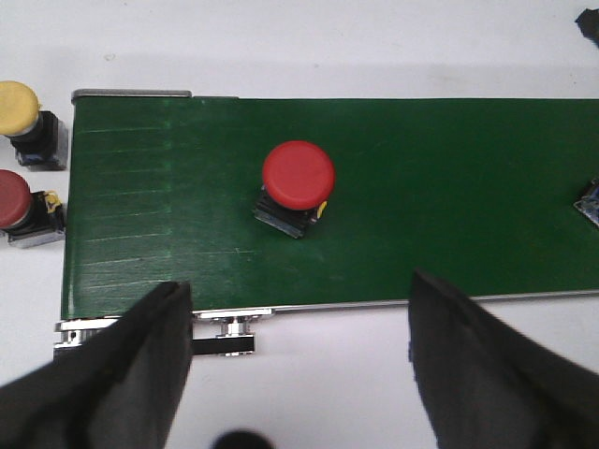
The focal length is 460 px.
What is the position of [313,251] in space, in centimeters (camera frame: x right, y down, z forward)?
(0.9, 3.2, 30.6)

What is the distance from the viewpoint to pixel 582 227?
335 mm

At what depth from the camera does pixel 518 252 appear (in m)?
0.324

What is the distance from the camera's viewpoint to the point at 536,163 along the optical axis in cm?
34.4

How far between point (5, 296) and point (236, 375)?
0.178m

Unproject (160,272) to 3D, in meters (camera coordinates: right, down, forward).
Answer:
(-0.088, 0.043, 0.290)

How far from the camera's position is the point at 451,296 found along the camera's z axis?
0.103 meters

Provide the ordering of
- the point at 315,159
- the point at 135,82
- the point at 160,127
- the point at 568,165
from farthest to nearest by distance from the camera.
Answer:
the point at 135,82, the point at 568,165, the point at 160,127, the point at 315,159

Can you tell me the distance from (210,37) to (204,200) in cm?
18.5

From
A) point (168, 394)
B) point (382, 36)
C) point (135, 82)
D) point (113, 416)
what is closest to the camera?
point (113, 416)

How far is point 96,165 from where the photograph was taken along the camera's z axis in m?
0.303

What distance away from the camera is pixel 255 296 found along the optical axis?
293mm

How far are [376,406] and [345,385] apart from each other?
2.8cm

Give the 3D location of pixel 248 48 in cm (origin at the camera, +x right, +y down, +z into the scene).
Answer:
(-4.7, -14.2, 41.9)

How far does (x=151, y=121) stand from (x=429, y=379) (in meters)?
0.265

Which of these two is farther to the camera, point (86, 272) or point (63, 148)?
point (63, 148)

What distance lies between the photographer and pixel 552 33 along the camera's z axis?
46.8 centimetres

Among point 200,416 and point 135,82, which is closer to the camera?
point 200,416

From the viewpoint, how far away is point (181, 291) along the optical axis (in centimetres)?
11.1

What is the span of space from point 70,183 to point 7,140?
112mm

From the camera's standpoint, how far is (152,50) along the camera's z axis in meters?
0.406

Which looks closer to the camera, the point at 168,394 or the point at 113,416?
the point at 113,416

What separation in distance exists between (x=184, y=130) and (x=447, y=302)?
25.3cm
